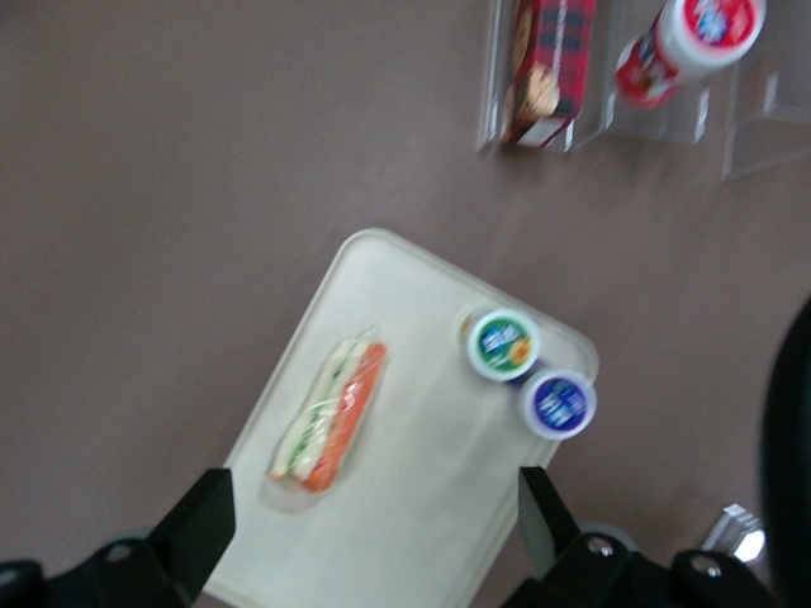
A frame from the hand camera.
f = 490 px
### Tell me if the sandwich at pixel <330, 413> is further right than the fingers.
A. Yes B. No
B. No

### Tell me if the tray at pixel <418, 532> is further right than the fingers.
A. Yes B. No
A. Yes

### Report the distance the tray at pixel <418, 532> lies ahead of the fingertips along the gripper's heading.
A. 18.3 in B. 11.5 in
B. 11.5 in

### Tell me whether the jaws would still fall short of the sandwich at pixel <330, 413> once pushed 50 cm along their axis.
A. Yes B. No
B. No

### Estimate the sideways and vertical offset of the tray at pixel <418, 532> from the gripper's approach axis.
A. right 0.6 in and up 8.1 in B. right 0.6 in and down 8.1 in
B. right 0.6 in and down 8.1 in

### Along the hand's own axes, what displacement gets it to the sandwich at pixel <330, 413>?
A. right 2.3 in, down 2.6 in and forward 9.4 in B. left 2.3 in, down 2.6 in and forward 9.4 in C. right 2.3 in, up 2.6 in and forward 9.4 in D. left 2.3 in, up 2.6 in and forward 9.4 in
B. left 2.3 in, down 2.6 in and forward 9.4 in

